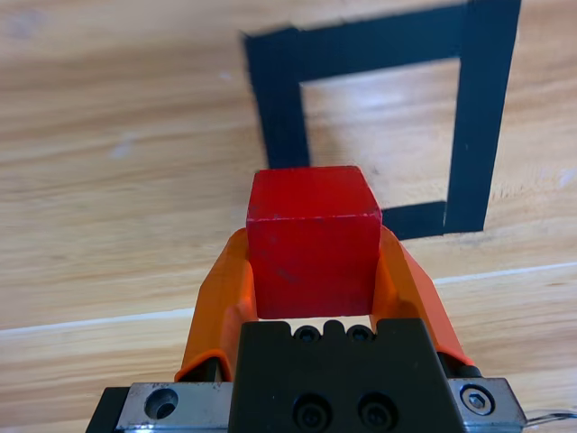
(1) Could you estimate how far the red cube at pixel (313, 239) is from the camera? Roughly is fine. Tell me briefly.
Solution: Estimated at 0.11 meters.
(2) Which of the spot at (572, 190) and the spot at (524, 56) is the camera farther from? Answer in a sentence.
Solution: The spot at (572, 190) is deeper.
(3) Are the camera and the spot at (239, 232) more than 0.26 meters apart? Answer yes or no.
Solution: no
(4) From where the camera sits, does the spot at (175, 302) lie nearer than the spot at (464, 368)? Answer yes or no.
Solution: no
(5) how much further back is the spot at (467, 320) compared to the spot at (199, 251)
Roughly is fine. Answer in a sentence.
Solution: The spot at (467, 320) sits 0.03 meters further back.
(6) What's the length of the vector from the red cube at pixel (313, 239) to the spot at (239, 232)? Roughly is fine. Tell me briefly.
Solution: Just about 0.03 meters.
